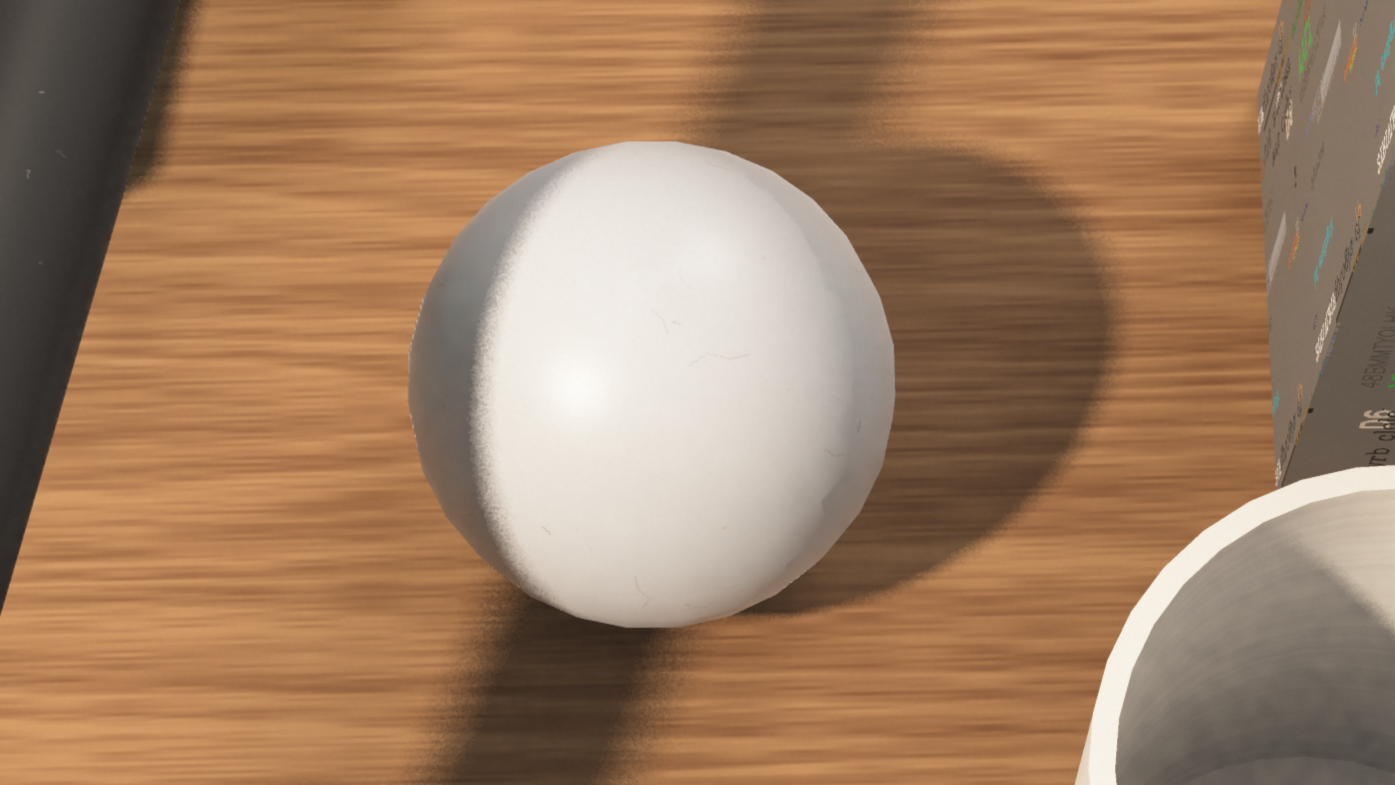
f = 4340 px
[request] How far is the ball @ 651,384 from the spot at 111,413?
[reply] approximately 10.4 cm
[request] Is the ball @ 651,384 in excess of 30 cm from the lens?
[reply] yes
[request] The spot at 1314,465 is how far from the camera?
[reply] approximately 60.9 cm
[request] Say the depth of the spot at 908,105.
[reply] approximately 64.8 cm
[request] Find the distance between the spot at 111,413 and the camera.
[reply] approximately 62.8 cm
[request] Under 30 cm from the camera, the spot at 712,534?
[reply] no
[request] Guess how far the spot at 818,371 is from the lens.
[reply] approximately 56.9 cm
